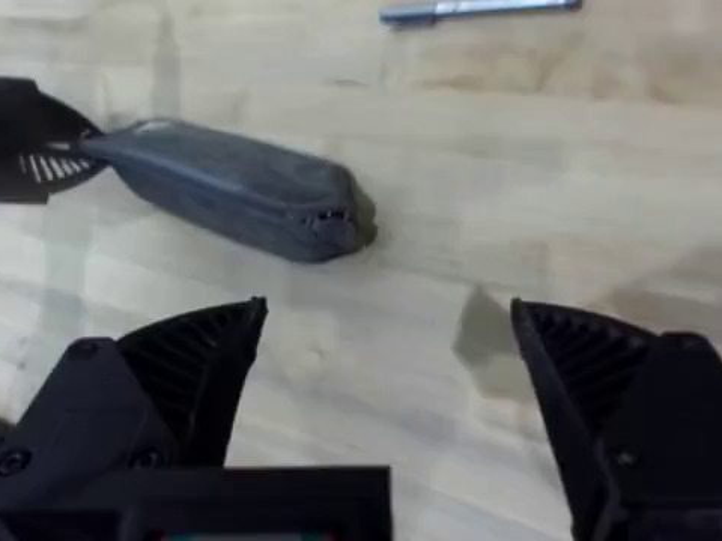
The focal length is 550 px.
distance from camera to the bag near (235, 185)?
About 359 millimetres from the camera.
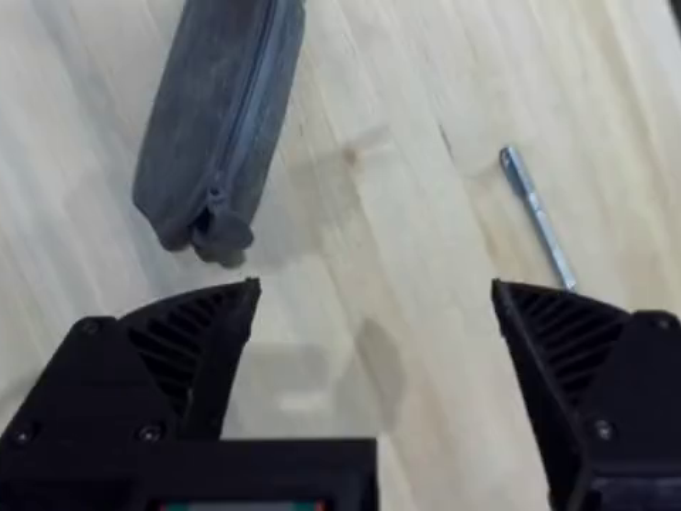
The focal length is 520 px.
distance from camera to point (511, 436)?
About 424 millimetres from the camera.
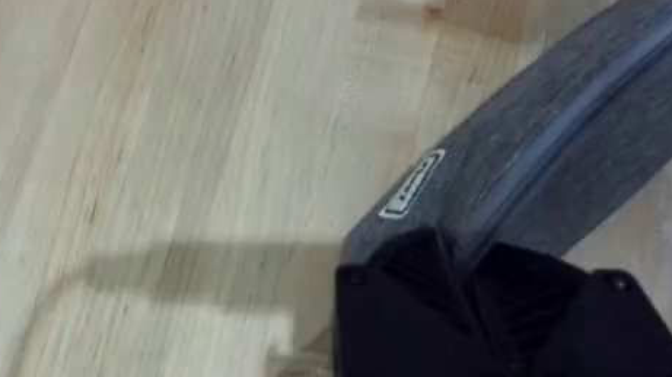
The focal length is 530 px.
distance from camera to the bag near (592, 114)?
About 190 millimetres from the camera.
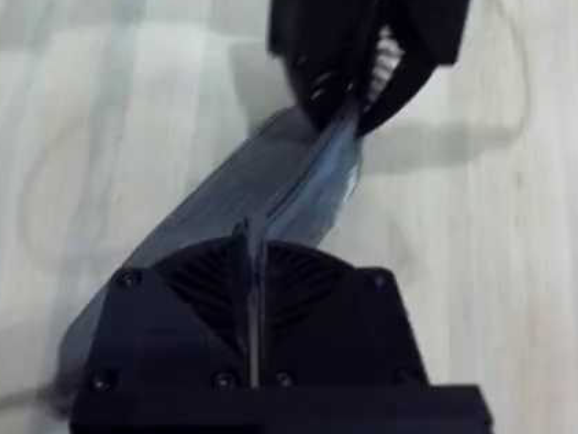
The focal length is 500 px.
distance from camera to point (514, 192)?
About 376 millimetres from the camera.
